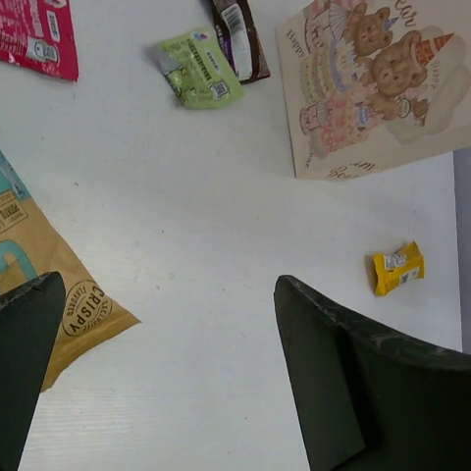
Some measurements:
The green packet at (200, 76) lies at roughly 431 mm from the camera.
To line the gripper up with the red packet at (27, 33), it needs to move 125 mm to the left.
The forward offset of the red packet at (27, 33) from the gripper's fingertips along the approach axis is 253 mm.
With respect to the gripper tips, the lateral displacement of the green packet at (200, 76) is 25 mm to the right.
